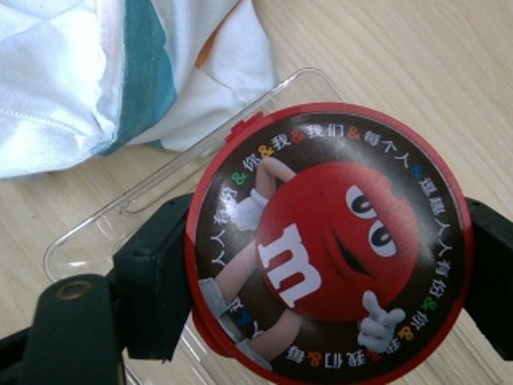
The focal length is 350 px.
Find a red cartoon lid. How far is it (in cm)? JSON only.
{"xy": [315, 321], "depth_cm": 7.0}
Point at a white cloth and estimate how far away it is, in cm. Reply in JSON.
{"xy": [50, 92], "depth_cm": 16.4}
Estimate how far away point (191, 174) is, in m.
0.238
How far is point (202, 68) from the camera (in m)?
0.229
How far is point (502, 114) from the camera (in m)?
0.281
